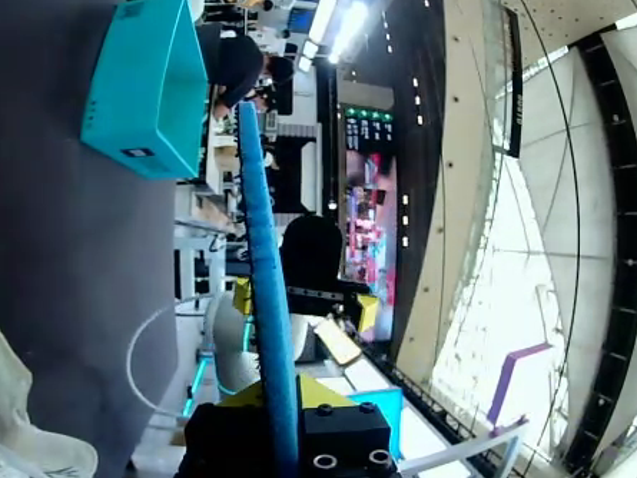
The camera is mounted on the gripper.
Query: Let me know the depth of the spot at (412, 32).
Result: 578.6 centimetres
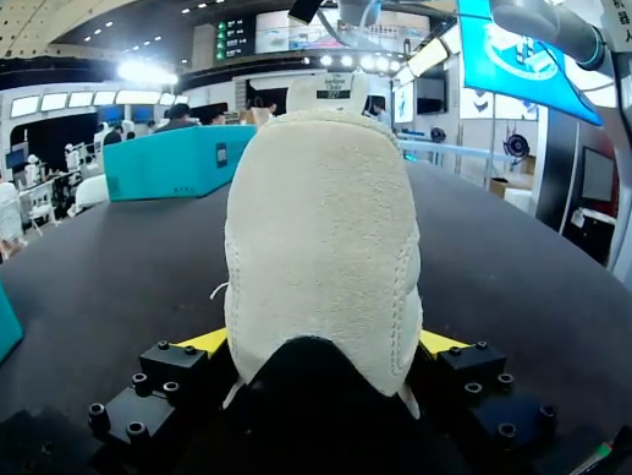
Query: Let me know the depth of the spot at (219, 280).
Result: 21.1 centimetres
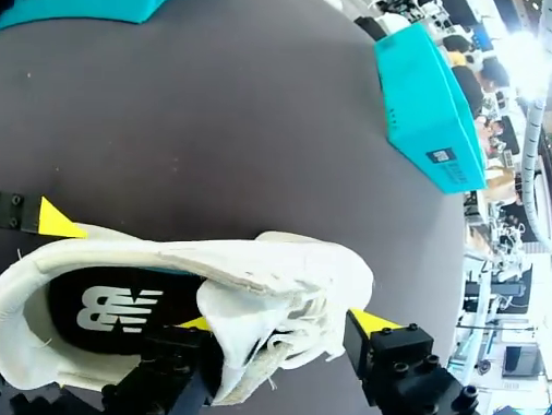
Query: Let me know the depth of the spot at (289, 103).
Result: 24.9 centimetres
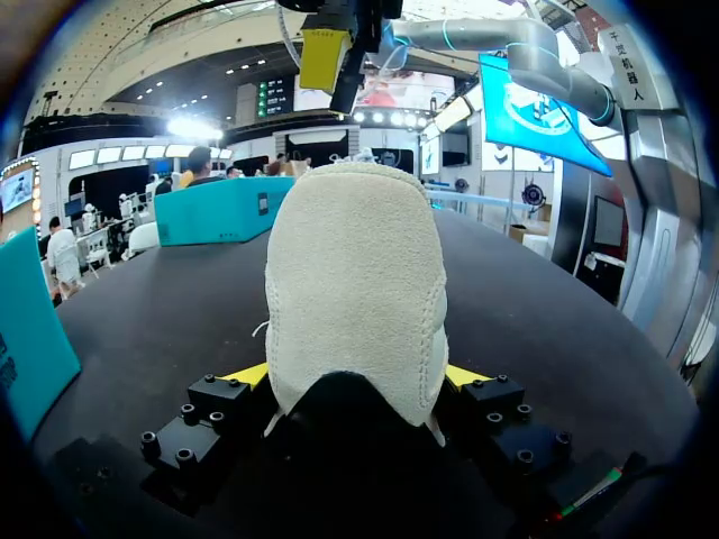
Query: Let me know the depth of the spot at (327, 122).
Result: 536.3 centimetres
